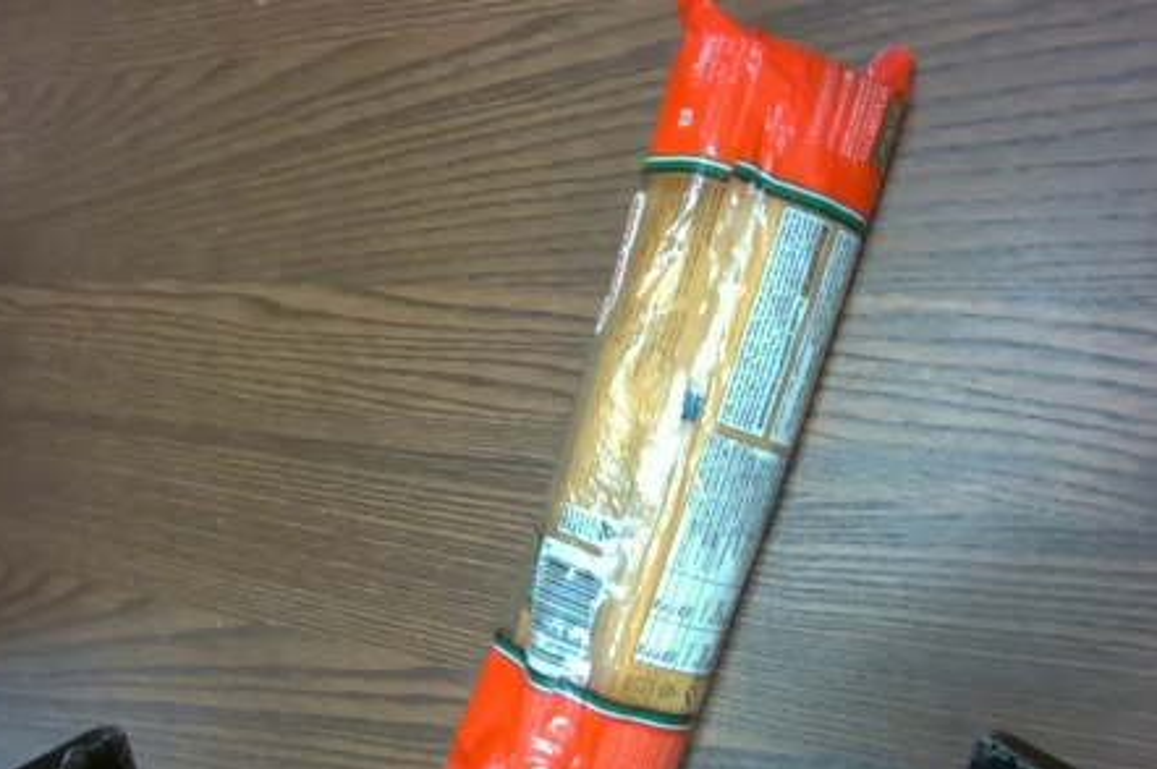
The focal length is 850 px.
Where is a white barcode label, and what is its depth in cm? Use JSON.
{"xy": [566, 592], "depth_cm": 29.1}
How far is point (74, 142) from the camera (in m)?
0.488
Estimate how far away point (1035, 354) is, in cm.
28.0
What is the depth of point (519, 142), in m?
0.366
